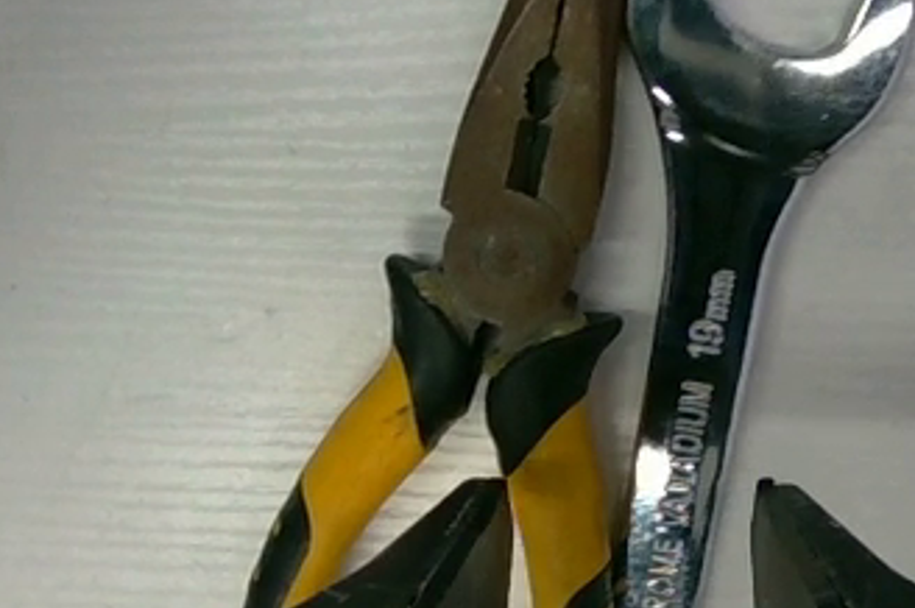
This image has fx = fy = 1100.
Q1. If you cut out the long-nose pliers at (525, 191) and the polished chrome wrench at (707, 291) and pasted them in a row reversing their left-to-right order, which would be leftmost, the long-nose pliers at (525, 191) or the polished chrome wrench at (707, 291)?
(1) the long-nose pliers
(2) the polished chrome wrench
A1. (2) the polished chrome wrench

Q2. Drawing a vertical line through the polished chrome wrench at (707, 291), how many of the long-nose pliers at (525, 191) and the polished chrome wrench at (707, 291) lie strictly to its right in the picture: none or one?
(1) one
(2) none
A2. (2) none

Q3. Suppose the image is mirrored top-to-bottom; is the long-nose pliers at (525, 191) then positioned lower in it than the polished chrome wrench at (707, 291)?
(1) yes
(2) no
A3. (1) yes

